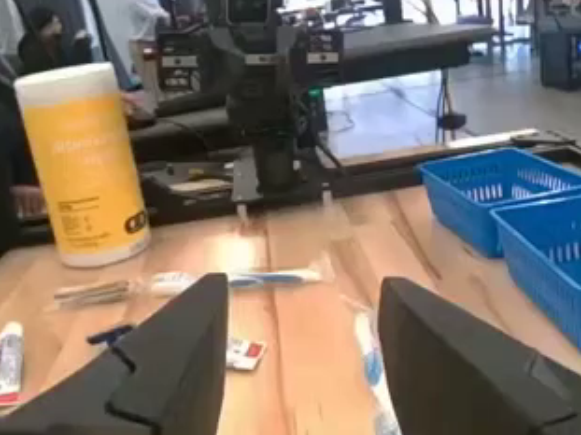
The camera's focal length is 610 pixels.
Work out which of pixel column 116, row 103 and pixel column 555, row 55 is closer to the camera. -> The nearer one is pixel column 116, row 103.
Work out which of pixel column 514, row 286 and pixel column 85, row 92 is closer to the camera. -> The nearer one is pixel column 514, row 286.
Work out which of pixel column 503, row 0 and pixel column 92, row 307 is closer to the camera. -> The nearer one is pixel column 92, row 307.
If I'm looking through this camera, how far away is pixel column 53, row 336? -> Around 53.1 centimetres.
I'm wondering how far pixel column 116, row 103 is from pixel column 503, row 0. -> That's roughly 433.6 centimetres.
